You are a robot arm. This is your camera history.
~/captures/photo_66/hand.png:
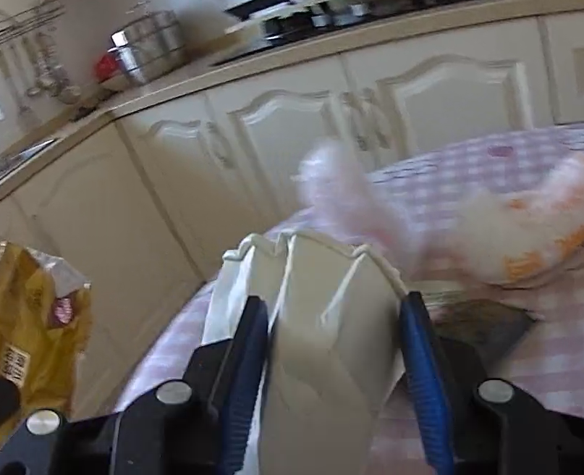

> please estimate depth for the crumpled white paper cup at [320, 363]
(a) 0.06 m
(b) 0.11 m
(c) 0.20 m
b
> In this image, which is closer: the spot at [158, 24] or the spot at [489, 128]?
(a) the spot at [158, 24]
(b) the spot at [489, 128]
b
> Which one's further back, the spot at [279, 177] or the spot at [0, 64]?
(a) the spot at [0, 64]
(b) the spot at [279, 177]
a
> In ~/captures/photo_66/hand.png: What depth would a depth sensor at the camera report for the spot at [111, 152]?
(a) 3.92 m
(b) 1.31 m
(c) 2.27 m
b
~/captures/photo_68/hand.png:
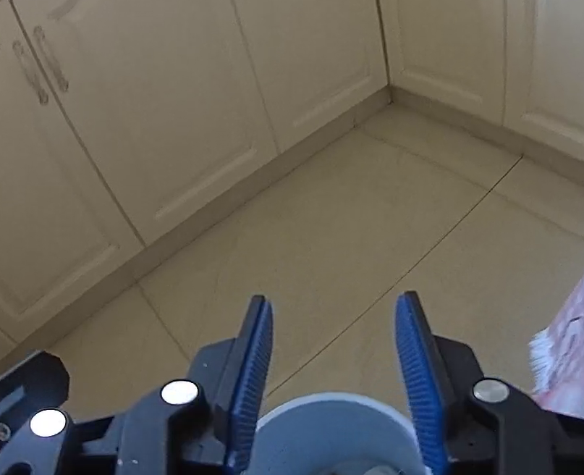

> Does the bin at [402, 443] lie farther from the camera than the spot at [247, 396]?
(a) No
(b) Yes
b
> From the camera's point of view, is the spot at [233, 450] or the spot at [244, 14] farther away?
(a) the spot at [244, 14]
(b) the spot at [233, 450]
a
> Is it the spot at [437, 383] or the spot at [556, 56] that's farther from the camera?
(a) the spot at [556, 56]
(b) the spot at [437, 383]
a
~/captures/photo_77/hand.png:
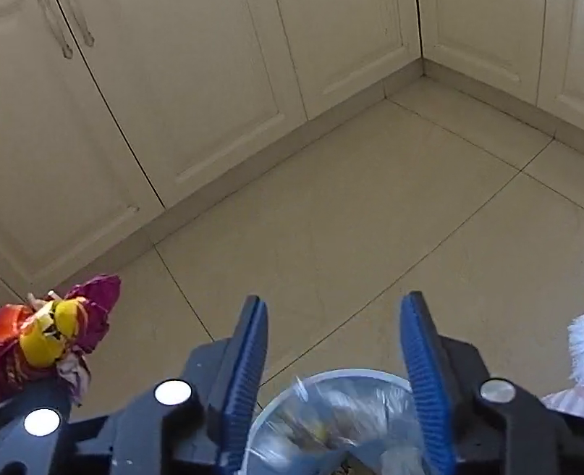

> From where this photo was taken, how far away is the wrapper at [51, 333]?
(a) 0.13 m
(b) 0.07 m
a
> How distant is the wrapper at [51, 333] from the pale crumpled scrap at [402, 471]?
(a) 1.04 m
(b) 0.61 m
b
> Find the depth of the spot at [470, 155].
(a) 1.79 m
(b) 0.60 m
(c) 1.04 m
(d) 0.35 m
c
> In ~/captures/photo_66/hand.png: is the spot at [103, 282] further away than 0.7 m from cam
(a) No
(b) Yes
b
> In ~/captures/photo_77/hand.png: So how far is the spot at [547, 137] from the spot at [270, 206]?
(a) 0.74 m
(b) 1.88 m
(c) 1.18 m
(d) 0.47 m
a
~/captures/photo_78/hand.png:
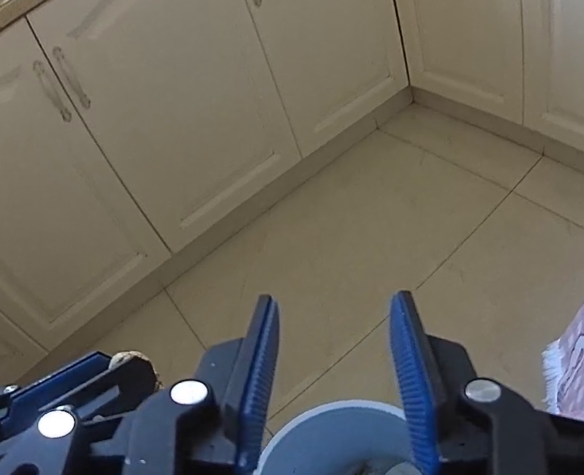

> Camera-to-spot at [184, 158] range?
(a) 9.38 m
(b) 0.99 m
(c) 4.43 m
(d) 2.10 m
b
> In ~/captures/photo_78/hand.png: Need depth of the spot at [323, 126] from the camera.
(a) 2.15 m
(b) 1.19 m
b
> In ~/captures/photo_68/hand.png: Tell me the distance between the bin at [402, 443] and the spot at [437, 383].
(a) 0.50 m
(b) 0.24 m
a
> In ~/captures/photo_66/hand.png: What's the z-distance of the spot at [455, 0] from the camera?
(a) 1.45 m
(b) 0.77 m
b
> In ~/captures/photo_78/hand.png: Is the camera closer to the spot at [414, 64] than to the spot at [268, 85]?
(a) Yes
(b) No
b
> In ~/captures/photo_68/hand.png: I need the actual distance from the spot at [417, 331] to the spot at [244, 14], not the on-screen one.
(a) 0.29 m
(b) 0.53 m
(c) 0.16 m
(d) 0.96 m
d
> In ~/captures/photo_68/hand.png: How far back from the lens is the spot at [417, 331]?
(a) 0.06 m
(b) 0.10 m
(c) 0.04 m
b
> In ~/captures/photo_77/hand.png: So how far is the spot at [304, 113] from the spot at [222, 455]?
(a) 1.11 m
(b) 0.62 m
a
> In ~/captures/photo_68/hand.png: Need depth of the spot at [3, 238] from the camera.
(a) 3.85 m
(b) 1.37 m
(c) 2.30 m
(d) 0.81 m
d
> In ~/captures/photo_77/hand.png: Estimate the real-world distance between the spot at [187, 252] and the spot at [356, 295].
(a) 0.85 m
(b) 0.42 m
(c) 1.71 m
b
